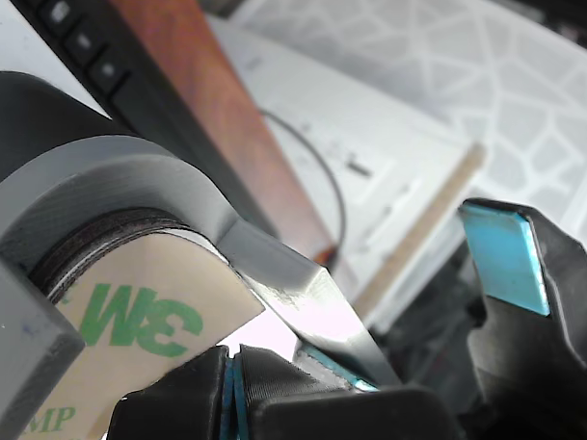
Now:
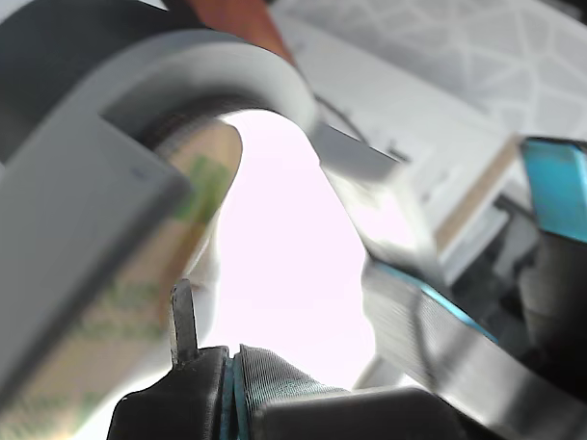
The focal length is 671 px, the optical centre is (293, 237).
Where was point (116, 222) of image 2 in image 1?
[10, 380]
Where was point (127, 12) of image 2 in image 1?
[30, 109]
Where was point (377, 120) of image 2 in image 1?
[336, 134]
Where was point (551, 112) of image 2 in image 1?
[514, 118]
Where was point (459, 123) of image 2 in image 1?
[419, 134]
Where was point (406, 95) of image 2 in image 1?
[365, 107]
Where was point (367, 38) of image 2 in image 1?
[325, 50]
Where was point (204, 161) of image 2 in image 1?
[103, 288]
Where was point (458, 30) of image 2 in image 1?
[417, 38]
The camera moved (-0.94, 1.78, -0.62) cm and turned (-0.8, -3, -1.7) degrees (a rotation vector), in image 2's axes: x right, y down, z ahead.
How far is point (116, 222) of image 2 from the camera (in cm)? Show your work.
Same point in image 1: (10, 380)
Lens distortion: too large to triangulate
Estimated depth ≈ 8.2 cm
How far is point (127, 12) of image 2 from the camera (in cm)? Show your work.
Same point in image 1: (30, 109)
Lens distortion: too large to triangulate
Estimated depth ≈ 12.0 cm
